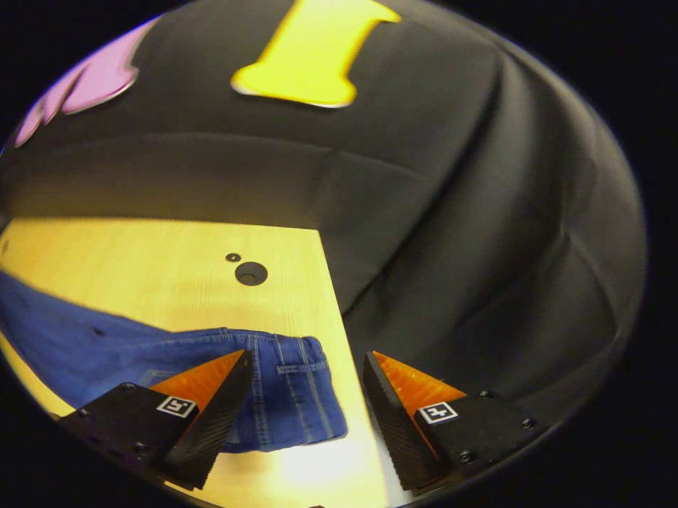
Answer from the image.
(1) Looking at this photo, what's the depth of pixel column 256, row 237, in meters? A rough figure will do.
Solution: 0.43m.
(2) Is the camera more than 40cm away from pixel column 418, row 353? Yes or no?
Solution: Yes.
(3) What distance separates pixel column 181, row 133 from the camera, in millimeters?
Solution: 235mm.
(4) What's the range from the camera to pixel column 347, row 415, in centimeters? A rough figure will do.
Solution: 22cm.
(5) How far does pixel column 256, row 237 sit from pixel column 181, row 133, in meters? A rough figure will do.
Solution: 0.27m.
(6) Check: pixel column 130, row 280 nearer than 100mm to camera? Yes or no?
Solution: No.
